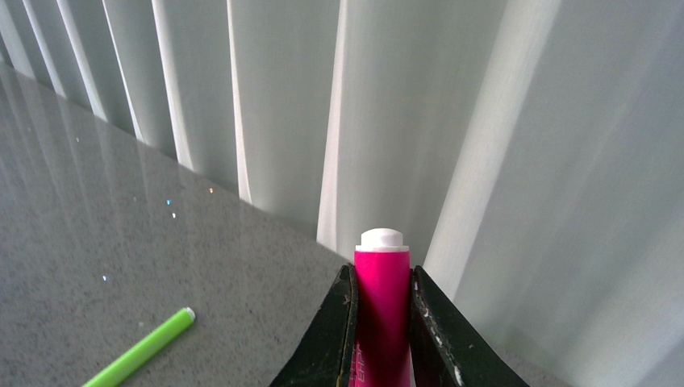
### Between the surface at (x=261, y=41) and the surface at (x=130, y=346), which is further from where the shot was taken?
It's the surface at (x=261, y=41).

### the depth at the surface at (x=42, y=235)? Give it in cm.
That's 46.2 centimetres.

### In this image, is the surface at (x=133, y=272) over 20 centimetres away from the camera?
yep

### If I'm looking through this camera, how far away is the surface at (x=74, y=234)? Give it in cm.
Its depth is about 46.5 centimetres.

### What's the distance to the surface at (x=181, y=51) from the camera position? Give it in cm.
Looks like 51.5 centimetres.

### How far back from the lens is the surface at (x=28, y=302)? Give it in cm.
Roughly 36.3 centimetres from the viewpoint.

